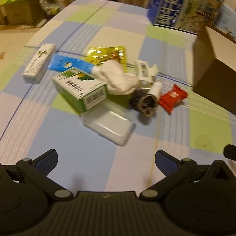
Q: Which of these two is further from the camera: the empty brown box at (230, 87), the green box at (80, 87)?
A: empty brown box
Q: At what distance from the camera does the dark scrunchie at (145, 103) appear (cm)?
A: 26.4
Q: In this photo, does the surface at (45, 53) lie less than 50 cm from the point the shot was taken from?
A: yes
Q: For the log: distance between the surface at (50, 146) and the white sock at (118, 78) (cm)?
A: 17.1
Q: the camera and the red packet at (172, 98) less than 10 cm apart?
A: no
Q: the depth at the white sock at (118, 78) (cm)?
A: 26.2
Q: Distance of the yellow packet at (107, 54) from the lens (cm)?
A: 35.1
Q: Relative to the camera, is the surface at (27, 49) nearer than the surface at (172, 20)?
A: yes
